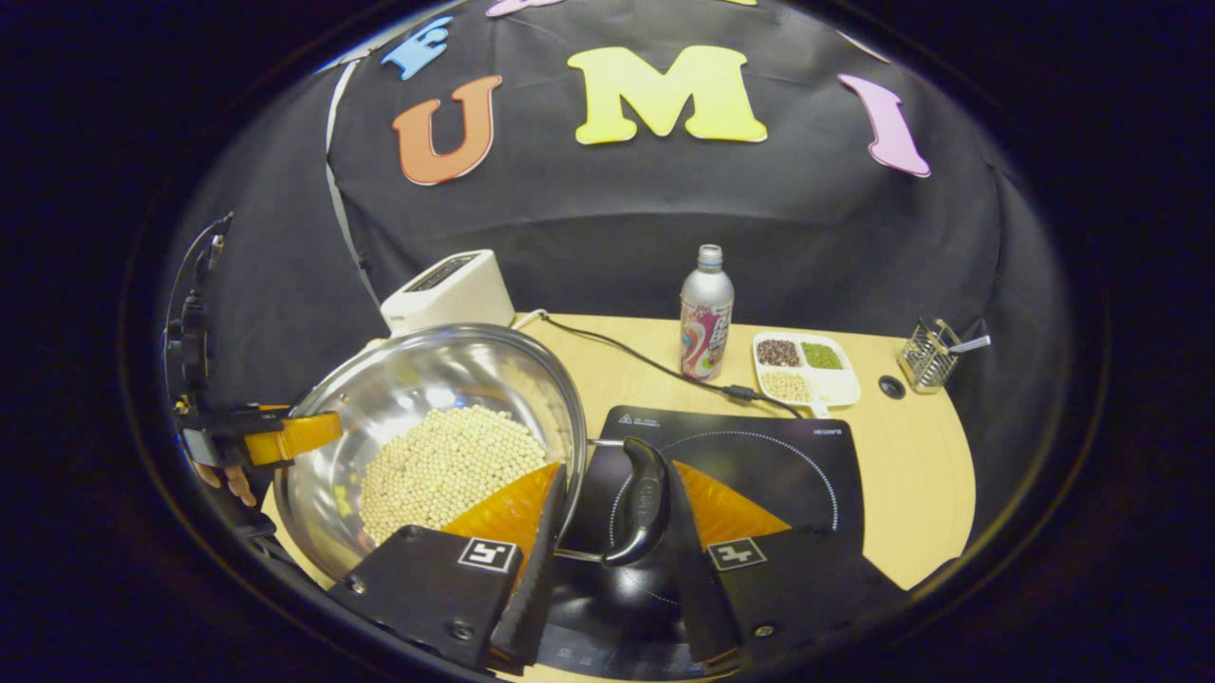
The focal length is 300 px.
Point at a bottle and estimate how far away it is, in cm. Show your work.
Location: (706, 325)
Endpoints: (680, 312), (731, 313)
Apparent size = sqrt((731 - 680)**2 + (313 - 312)**2) = 51 px
Physical size ~ 6.1 cm
Distance = focal length * physical size / apparent size = 300 * 6.1 / 51 = 35.9 cm
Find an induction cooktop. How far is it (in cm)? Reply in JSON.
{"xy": [759, 465], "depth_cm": 23.5}
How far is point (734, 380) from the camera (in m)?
0.40
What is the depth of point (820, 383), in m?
0.35
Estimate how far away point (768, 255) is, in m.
0.51
